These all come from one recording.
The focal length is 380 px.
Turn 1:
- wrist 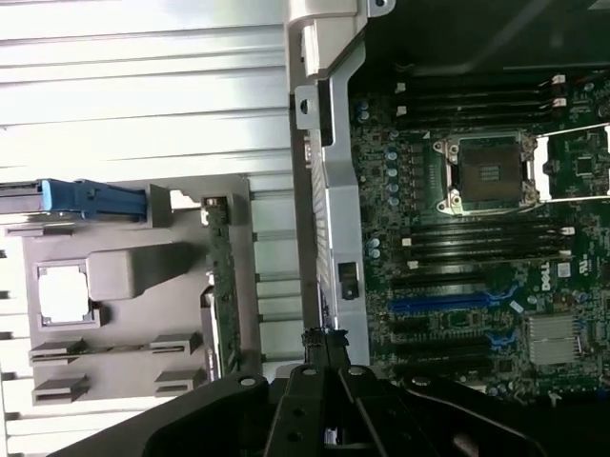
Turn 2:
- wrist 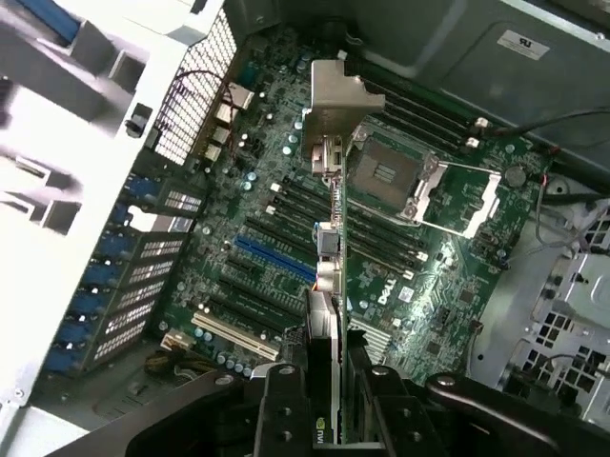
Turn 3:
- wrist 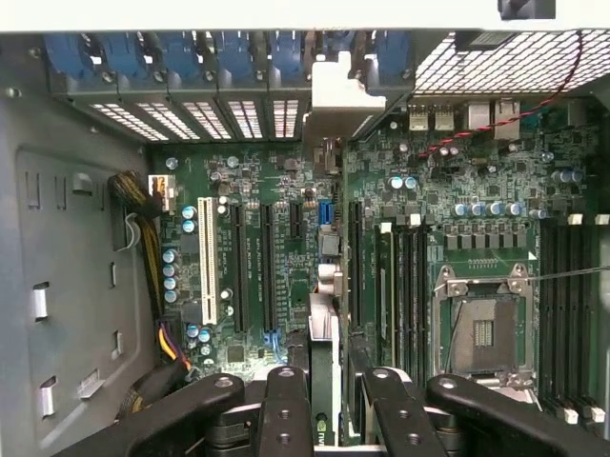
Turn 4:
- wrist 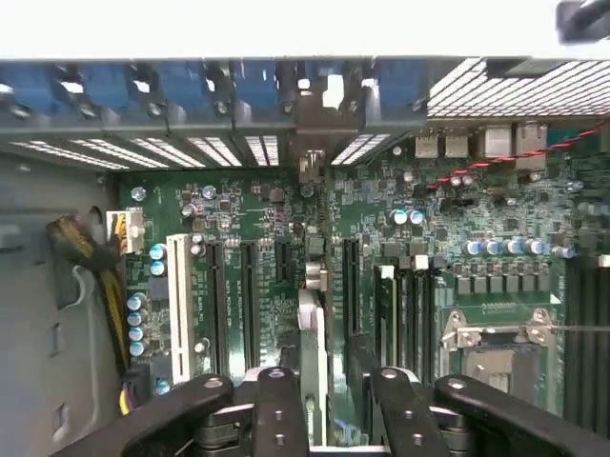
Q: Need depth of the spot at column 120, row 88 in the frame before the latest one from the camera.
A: From where the picture was taken, the spot at column 120, row 88 in the frame before the latest one is about 0.152 meters away.
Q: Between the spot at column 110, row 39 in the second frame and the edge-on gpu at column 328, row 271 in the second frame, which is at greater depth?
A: In terms of distance to the camera, between the spot at column 110, row 39 in the second frame and the edge-on gpu at column 328, row 271 in the second frame the larger belongs to the spot at column 110, row 39 in the second frame.
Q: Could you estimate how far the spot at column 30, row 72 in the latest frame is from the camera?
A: Measured from the camera, the spot at column 30, row 72 in the latest frame is 0.098 meters away.
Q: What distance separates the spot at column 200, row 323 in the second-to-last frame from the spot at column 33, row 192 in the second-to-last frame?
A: The actual distance between the spot at column 200, row 323 in the second-to-last frame and the spot at column 33, row 192 in the second-to-last frame is close to 0.146 meters.
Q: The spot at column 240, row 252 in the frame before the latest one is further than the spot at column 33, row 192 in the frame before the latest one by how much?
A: The depth of the spot at column 240, row 252 in the frame before the latest one exceeds that of the spot at column 33, row 192 in the frame before the latest one by 0.121 meters.
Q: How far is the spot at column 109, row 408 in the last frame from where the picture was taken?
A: The spot at column 109, row 408 in the last frame has a depth from the camera of 0.213 meters.
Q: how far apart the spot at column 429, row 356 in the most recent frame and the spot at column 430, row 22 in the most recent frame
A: Straight-line distance, the spot at column 429, row 356 in the most recent frame to the spot at column 430, row 22 in the most recent frame: 0.207 meters.
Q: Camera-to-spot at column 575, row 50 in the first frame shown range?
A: The distance from the camera to the spot at column 575, row 50 in the first frame shown comes out to 0.310 meters.
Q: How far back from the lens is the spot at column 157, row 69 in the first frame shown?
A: Seen from the camera, the spot at column 157, row 69 in the first frame shown lies at a depth of 0.359 meters.
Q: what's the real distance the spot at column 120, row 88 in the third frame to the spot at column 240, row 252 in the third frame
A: The spot at column 120, row 88 in the third frame and the spot at column 240, row 252 in the third frame are 0.136 meters apart.
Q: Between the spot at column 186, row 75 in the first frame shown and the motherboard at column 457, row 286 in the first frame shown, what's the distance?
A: Measured in 3D, the distance from the spot at column 186, row 75 in the first frame shown to the motherboard at column 457, row 286 in the first frame shown is 0.325 meters.
